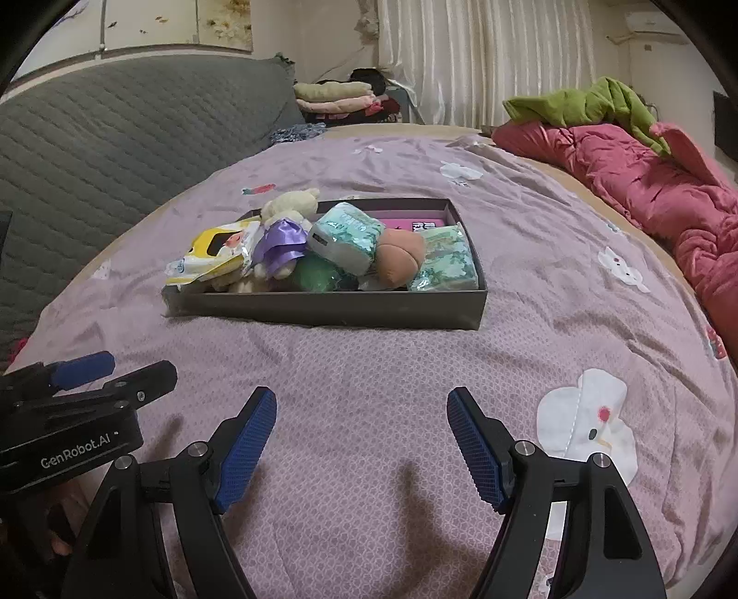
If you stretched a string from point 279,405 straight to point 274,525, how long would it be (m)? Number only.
0.081

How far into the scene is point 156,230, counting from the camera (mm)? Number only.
446

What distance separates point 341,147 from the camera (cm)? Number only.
75.7

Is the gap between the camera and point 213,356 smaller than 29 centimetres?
yes

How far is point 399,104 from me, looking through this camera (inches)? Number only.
81.4

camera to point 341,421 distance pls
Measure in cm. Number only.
16.6

